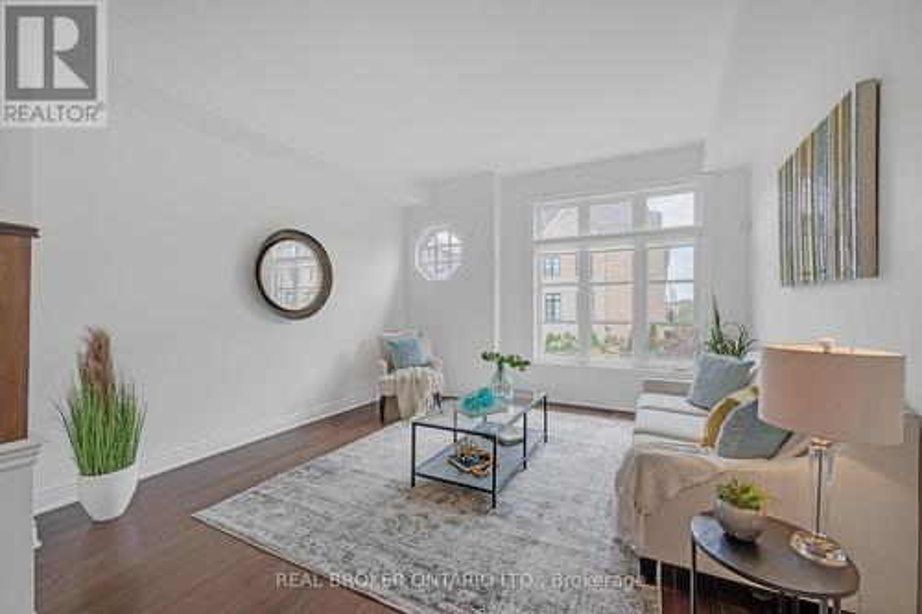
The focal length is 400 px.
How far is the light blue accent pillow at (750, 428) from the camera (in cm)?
169.8
